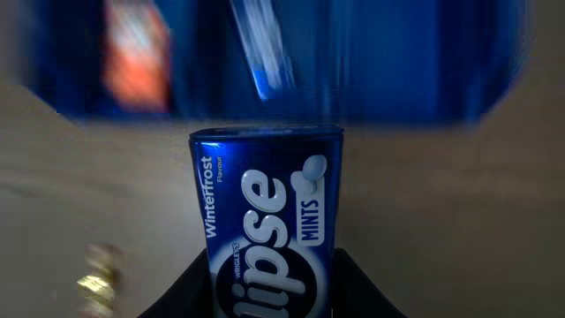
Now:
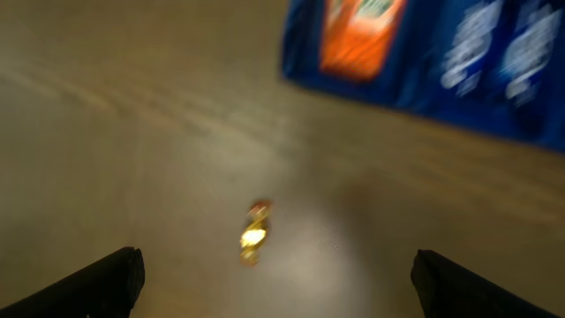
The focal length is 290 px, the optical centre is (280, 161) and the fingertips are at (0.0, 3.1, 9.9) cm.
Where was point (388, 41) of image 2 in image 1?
[167, 67]
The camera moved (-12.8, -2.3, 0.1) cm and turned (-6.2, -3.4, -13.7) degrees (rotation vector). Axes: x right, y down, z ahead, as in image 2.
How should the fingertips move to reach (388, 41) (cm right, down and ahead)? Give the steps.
In image 1: (167, 67)
Lens distortion: small
With the camera's turn undone = (167, 67) rotated by (6.2, 3.4, 13.7) degrees = (211, 10)
Disparity in x = 211 - 388 = -177 px
Pixels from centre = 211 - 280 = -69 px
Depth = (focal length × move right - pixels from centre × move ahead) / disparity = (290 × (-12.8) - (-69) × 0.1) / (-177) = (-3712 - (-6.9)) / (-177) = -3705.1 / (-177) = 20.9 cm
Right of the camera ≈ 7.8 cm
Down from the camera ≈ -8.8 cm
Offset = (right, down, depth) - fingertips = (7.8, -8.8, 20.9) - (0.0, 3.1, 9.9) = (7.8, -11.9, 11.0) cm
Between the fingers? no
